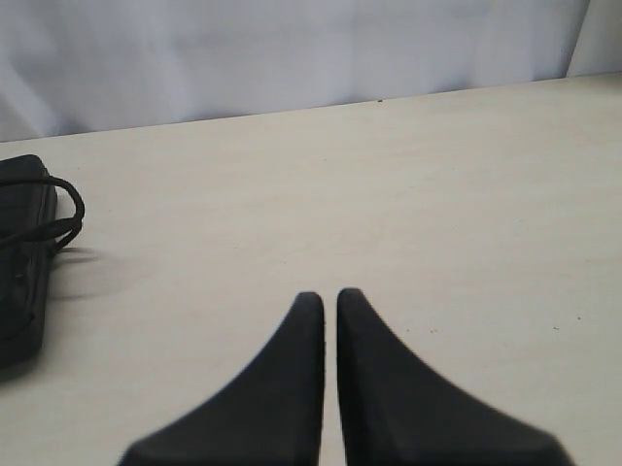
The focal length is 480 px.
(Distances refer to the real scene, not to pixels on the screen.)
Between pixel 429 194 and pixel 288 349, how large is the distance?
1.415ft

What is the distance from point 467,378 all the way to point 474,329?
1.69 inches

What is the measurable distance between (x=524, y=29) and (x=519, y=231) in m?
0.39

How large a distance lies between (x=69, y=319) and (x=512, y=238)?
38.0 centimetres

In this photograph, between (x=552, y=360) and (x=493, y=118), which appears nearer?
(x=552, y=360)

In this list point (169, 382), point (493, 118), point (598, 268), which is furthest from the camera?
point (493, 118)

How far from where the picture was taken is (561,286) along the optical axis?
0.37m

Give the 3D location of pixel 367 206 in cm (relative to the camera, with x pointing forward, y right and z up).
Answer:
(48.6, 5.8, 0.8)

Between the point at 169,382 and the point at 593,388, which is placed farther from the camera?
the point at 169,382

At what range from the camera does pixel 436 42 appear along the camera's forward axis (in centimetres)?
67.9

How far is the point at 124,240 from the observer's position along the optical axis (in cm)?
47.4

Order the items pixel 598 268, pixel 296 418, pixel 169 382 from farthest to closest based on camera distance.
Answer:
1. pixel 598 268
2. pixel 169 382
3. pixel 296 418

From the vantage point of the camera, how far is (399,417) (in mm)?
61

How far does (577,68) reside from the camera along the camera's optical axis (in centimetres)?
71.6

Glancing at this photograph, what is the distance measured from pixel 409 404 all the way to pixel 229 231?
0.42 metres

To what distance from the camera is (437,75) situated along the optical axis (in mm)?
707

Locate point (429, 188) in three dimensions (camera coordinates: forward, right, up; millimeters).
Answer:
(504, 125, 26)

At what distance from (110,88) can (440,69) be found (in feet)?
1.55

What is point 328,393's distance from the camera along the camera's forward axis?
1.039ft

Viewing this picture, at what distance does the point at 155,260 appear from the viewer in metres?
0.44

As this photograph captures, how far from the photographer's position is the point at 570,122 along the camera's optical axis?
23.78 inches

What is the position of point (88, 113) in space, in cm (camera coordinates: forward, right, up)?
(69.9, -32.0, 14.6)

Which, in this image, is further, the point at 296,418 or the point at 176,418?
the point at 176,418
